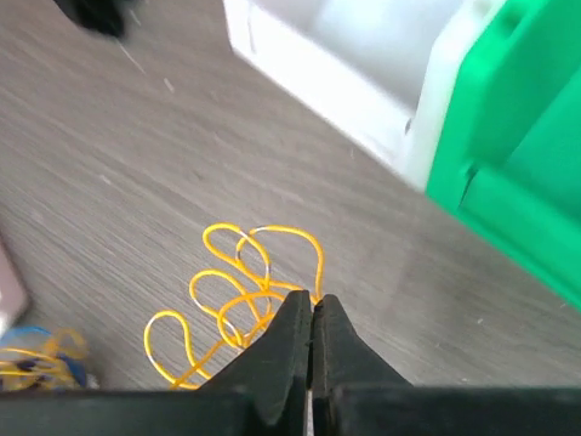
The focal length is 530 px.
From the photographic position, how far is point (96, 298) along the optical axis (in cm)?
33.5

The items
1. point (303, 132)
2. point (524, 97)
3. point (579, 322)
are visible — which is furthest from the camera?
point (303, 132)

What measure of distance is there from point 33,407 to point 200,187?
26.9cm

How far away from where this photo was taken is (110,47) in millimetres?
346

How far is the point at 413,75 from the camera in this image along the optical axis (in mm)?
239

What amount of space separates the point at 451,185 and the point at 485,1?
0.062 metres

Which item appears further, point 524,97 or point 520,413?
point 524,97

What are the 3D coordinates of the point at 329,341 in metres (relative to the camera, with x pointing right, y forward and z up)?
(0.008, 0.102, -0.024)

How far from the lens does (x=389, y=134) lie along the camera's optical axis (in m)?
0.203

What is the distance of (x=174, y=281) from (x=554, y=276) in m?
0.205

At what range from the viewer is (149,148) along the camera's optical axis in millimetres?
322

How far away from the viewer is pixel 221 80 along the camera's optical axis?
0.980 ft

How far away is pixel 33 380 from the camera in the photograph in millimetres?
324

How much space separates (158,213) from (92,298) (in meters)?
0.075

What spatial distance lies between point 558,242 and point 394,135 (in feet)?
0.233

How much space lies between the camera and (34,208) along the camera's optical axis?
373mm

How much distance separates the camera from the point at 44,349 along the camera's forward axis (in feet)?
1.157

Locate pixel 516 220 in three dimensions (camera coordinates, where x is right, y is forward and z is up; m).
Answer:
(0.077, 0.174, -0.001)

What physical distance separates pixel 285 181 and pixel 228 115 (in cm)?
5.4

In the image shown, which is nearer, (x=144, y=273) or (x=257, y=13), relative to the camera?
(x=257, y=13)

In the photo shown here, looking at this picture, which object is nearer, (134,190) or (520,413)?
(520,413)

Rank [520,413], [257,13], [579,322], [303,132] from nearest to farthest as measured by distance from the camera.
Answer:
[520,413]
[579,322]
[257,13]
[303,132]

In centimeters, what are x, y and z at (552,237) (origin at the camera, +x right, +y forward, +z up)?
(8.6, 16.6, -0.6)
